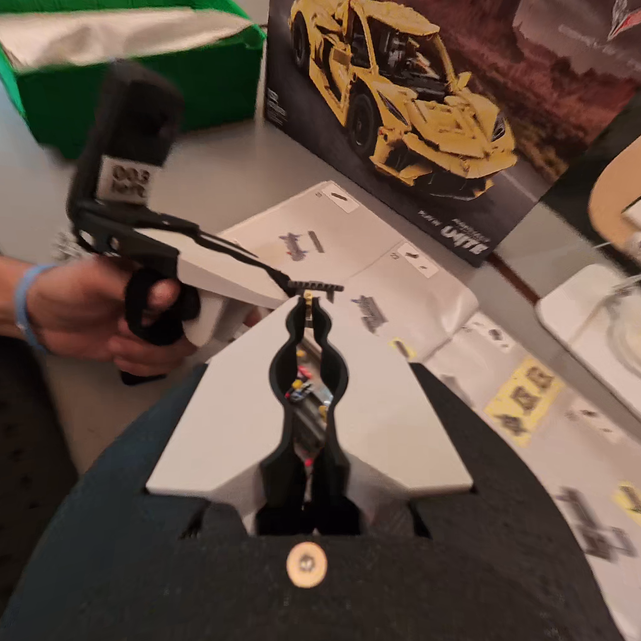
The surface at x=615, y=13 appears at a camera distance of twenty-five centimetres.
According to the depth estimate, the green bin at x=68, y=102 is thirty-six centimetres from the camera.
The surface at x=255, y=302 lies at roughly seventeen centimetres from the camera.
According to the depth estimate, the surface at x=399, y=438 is seven centimetres from the camera.
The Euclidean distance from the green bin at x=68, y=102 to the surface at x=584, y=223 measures two hundred thirty-three centimetres.
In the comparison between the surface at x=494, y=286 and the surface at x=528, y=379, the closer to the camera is the surface at x=528, y=379.
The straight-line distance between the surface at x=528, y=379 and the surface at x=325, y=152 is thirty-nine centimetres.
